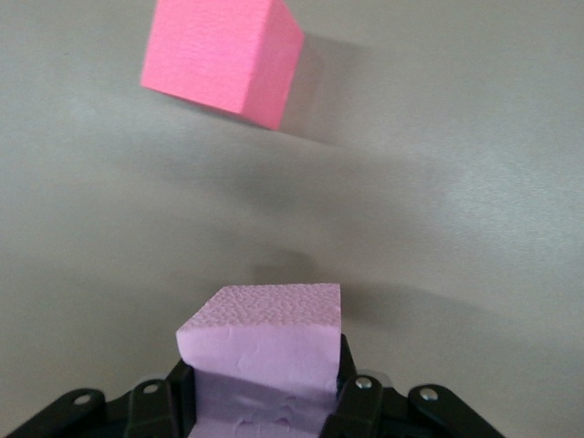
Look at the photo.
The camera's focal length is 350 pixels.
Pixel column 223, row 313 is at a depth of 13.9 cm.
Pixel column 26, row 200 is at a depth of 28.4 cm.
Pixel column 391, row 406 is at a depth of 10.9 cm.
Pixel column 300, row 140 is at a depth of 22.3 cm.
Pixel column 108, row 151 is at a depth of 25.9 cm.
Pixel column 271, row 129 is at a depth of 22.0 cm.
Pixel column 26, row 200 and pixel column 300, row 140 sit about 23.3 cm from each other.
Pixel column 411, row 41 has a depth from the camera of 20.1 cm.
